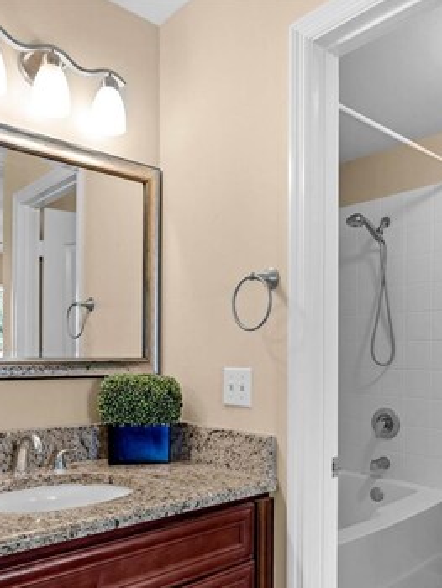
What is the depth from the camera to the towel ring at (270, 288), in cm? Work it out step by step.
Opposite edges: (266, 269), (248, 332)
Actual span across the view ≈ 18.4 cm
Span in the image = √((266 − 248)² + (332 − 269)²) = 66 px
Focal length ≈ 560 px
Distance from the camera = focal length × actual span ÷ span in the image = 560 × 18.4 ÷ 66 = 156.1 cm
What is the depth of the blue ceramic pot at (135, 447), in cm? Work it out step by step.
Opposite edges: (107, 445), (171, 444)
Actual span across the view ≈ 19.5 cm
Span in the image = √((171 − 107)² + (445 − 444)²) = 64 px
Distance from the camera = focal length × actual span ÷ span in the image = 560 × 19.5 ÷ 64 = 170.6 cm
